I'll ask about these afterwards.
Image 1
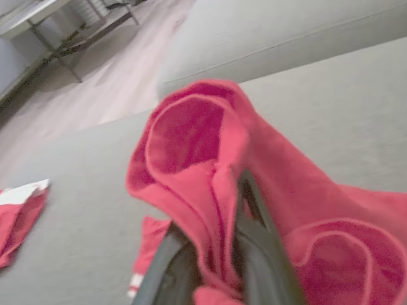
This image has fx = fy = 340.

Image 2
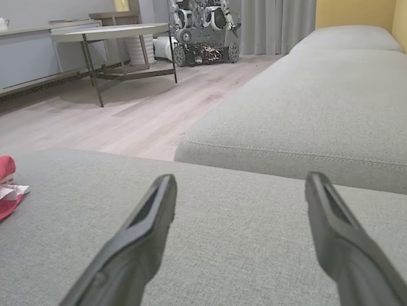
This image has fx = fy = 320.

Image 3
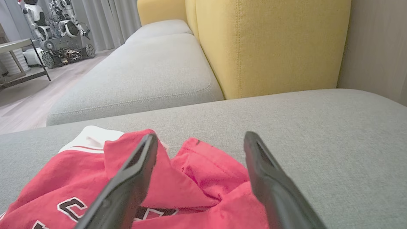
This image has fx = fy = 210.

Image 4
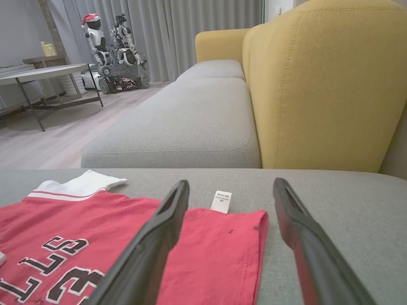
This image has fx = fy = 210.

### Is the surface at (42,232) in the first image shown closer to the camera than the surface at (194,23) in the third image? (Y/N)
Y

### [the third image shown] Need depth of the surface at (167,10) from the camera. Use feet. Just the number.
8.7

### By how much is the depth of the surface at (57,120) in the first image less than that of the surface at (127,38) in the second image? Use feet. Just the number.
4.9

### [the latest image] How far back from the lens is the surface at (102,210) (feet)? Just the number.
1.1

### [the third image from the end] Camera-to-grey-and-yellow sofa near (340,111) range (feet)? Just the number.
2.0

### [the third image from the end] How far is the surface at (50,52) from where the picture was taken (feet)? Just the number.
8.1

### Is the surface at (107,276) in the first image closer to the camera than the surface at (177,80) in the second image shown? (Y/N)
Y

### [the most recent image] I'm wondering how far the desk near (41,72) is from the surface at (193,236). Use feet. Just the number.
7.6

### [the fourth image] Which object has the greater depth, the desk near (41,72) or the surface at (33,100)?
surface at (33,100)

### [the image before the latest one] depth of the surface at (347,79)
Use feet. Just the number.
2.0

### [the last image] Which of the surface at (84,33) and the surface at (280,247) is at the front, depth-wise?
surface at (280,247)

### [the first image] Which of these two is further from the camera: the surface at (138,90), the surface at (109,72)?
surface at (109,72)

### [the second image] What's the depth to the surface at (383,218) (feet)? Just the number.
1.0

